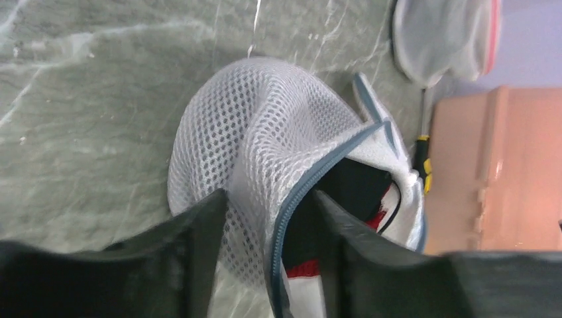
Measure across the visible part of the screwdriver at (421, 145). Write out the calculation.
True size ≈ 15.1 cm
Endpoints: (421, 98), (422, 181)
Size in the image = √((422 − 421)² + (181 − 98)²) = 83 px
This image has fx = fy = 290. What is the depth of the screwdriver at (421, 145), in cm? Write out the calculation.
Distance = focal length × true size ÷ size in the image = 290 × 15.1 ÷ 83 = 52.8 cm
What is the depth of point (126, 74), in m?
0.18
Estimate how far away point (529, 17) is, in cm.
65.2
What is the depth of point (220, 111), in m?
0.16
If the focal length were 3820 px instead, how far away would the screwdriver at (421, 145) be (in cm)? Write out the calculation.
Distance = focal length × true size ÷ size in the image = 3820 × 15.1 ÷ 83 = 695.0 cm
